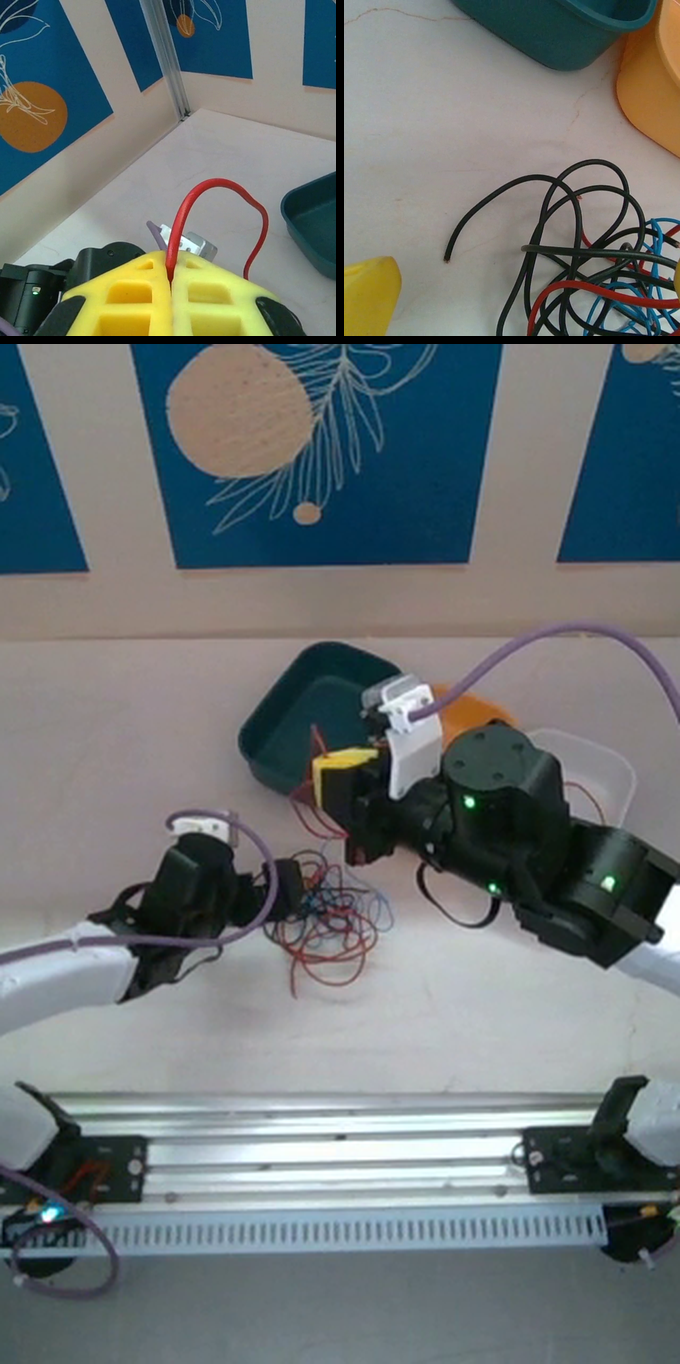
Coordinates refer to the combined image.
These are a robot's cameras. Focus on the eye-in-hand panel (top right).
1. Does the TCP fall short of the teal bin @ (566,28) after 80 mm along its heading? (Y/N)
Y.
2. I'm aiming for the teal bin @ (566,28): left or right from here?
right
